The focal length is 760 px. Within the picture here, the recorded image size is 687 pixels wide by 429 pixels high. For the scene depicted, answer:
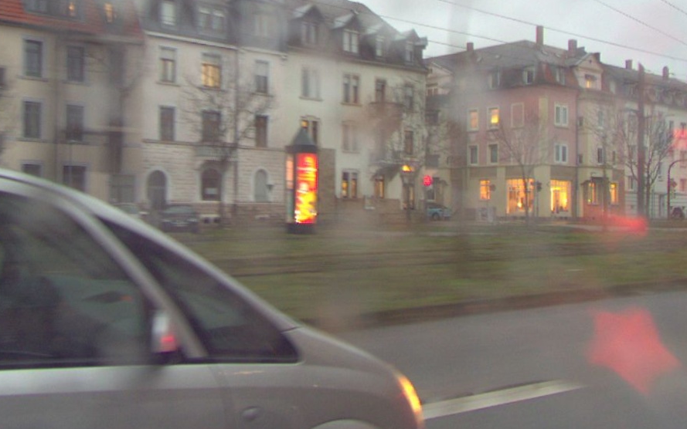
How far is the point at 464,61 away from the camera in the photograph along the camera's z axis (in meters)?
12.6

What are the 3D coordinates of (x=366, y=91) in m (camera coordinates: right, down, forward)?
(1.55, -8.94, 58.25)

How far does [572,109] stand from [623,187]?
12407mm

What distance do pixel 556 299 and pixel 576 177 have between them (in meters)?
70.4

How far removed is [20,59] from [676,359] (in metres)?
37.9

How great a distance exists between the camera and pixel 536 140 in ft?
248

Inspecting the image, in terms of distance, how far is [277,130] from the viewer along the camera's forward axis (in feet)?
170

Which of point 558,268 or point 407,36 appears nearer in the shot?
point 558,268

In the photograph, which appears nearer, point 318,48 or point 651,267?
point 651,267

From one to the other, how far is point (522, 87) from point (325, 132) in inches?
1133

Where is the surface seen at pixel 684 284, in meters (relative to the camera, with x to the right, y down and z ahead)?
(5.80, 1.15, 14.74)

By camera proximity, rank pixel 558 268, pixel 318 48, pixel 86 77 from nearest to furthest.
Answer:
pixel 86 77 → pixel 558 268 → pixel 318 48

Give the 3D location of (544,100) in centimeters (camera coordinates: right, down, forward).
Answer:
(1822, -1028, 7565)

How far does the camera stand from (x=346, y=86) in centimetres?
5705

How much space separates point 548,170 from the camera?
7617 centimetres

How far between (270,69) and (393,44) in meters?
13.8

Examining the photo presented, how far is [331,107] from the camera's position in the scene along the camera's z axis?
5533 centimetres

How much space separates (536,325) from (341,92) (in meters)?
48.5

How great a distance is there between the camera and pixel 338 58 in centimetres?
5612

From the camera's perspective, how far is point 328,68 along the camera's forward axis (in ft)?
181

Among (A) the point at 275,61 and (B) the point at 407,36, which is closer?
(A) the point at 275,61

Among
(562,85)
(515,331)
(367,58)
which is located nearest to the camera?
(515,331)

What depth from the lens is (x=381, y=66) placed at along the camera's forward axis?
195ft
